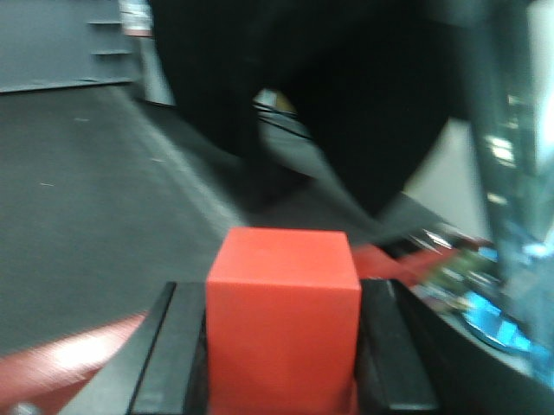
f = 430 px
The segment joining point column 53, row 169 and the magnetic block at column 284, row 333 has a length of 64.5 cm.
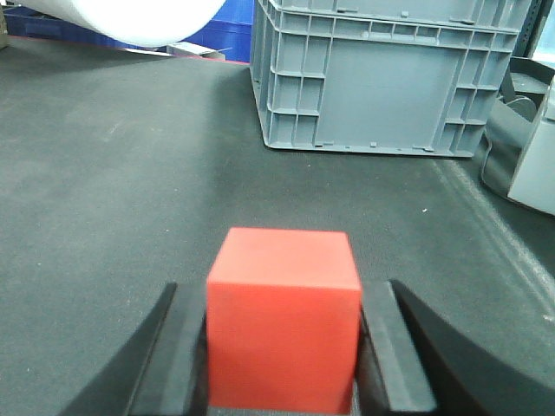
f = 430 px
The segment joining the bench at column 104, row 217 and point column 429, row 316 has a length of 50.0 cm.
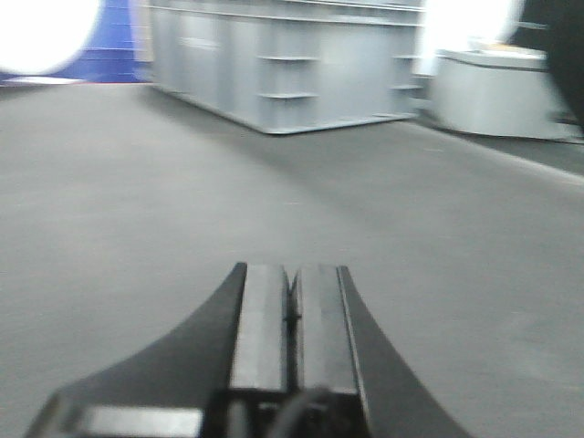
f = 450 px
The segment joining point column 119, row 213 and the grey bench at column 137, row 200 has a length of 3.8 cm.
